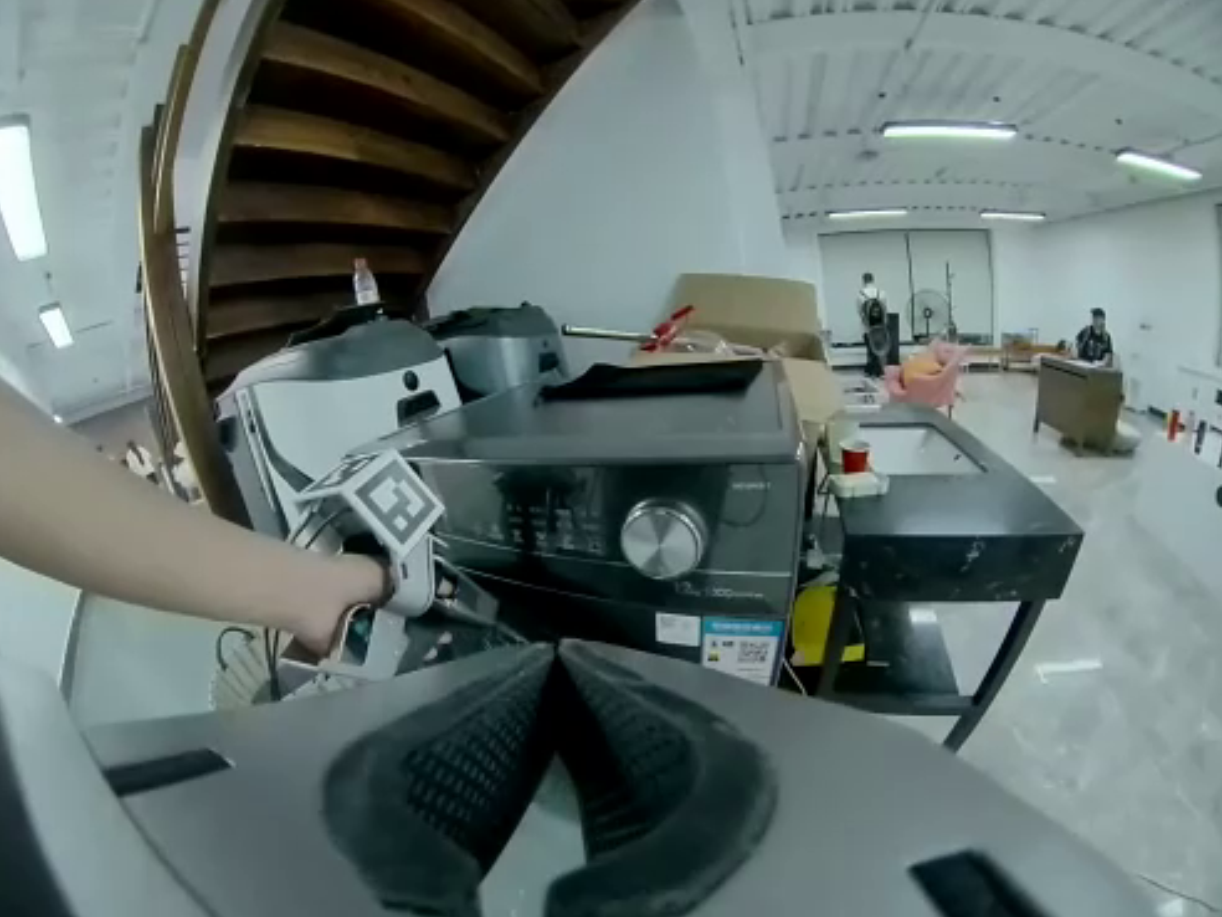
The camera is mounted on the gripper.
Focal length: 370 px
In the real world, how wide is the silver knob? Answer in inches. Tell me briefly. 2.5 in, roughly.
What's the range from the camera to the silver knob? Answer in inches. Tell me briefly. Roughly 11.2 in from the viewpoint.
